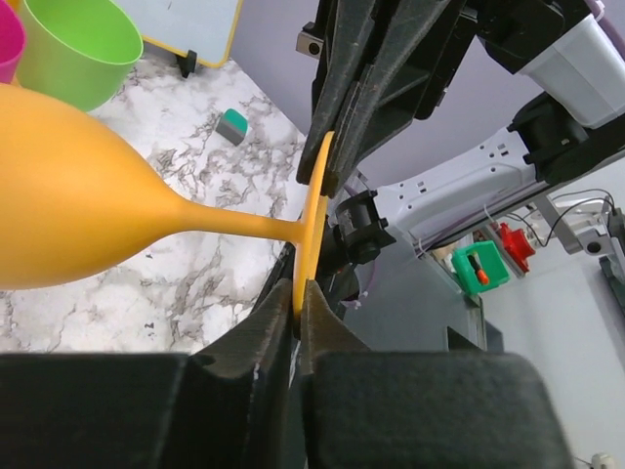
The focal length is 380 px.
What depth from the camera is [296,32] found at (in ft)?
2.333

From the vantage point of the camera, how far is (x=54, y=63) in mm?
281

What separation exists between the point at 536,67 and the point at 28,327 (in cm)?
46.9

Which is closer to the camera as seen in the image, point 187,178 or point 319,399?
point 319,399

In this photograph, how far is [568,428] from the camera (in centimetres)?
198.5

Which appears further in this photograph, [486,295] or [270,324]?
[486,295]

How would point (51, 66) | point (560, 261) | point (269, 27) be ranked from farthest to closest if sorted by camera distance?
point (560, 261) → point (269, 27) → point (51, 66)

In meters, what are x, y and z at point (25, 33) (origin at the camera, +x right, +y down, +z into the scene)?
(-0.204, -0.144, 0.267)

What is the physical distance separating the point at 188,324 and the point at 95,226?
32.1cm

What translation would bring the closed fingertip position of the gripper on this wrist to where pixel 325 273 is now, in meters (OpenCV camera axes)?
(0.022, 0.034, 0.457)

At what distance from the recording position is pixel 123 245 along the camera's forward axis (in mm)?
135

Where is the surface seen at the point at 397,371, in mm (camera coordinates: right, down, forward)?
(7, 11, 32)

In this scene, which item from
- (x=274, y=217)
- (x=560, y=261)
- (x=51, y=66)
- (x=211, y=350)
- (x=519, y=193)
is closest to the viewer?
(x=211, y=350)

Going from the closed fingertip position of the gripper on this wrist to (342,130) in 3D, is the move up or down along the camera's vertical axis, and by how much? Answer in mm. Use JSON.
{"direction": "up", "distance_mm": 58}

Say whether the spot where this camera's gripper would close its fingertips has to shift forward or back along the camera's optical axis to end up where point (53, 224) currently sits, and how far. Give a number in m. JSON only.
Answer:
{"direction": "back", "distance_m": 0.030}

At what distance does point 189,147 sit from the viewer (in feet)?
1.792

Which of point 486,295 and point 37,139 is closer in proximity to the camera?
point 37,139

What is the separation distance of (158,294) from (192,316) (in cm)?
4.5

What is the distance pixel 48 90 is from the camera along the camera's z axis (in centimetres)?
30.4

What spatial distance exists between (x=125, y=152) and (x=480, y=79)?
69.9cm

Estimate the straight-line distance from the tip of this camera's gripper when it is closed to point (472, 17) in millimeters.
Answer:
136

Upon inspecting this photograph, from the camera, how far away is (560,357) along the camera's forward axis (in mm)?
2258

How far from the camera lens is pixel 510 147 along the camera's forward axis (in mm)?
452

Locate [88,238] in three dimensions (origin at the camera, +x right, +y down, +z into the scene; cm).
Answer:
(-7.5, 0.0, 12.6)

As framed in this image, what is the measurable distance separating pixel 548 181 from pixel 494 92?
1.009ft

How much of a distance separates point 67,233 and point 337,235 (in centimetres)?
47.3

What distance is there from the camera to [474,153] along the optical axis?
1.560 feet
